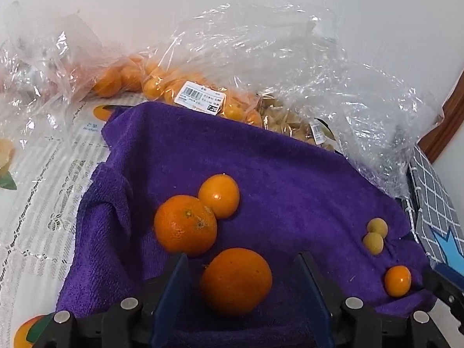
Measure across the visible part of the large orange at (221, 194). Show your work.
Physical size ≈ 3.1 cm
Opposite edges: (207, 179), (235, 210)
Apparent size = √((235 - 207)² + (210 - 179)²) = 42 px
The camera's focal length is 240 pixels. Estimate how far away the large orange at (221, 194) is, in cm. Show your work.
Distance = focal length × physical size / apparent size = 240 × 3.1 / 42 = 17.7 cm
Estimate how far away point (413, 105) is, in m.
0.231
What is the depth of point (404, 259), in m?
0.245
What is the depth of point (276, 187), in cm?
25.3
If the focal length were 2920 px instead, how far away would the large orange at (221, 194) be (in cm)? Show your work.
Distance = focal length × physical size / apparent size = 2920 × 3.1 / 42 = 215.5 cm
